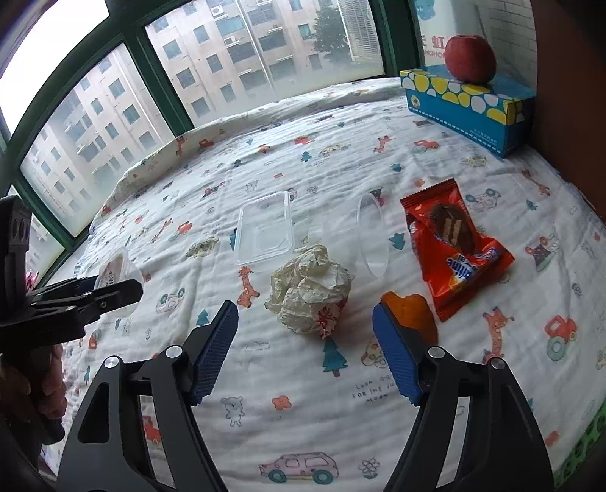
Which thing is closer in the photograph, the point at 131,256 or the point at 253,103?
the point at 131,256

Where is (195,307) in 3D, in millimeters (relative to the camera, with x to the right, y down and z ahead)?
(-115, 66, 219)

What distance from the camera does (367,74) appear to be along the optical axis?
524 mm

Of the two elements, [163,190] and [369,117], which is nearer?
[369,117]

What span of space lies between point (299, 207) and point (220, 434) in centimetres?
24.4

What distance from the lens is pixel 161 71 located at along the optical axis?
0.35 meters

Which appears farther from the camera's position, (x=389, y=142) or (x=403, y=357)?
(x=389, y=142)

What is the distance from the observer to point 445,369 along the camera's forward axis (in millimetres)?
62

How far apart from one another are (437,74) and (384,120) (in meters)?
0.14

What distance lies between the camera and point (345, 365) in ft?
0.48

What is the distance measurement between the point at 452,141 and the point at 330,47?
1.430ft

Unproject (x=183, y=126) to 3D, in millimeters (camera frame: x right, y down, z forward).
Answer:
(-302, -292, 467)

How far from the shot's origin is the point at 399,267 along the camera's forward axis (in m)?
0.18

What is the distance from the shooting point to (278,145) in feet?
1.29

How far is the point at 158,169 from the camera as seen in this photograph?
49.0cm

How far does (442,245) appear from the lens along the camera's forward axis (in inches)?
6.01

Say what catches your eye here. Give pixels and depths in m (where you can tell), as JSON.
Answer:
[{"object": "tissue box", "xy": [466, 109], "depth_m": 0.232}, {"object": "crumpled paper ball", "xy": [310, 289], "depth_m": 0.140}, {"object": "printed cloth", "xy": [310, 159], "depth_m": 0.333}, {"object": "clear rectangular container", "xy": [265, 232]}, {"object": "apple", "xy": [469, 58]}, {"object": "clear cup", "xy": [373, 238]}]

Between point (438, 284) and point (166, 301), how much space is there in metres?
0.28
